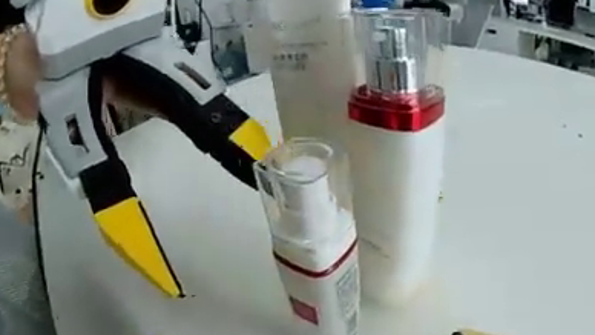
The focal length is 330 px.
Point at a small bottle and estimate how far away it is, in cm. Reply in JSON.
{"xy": [302, 177], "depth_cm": 10.5}
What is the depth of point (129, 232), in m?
0.128
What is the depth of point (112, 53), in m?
0.138
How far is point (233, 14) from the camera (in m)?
3.653
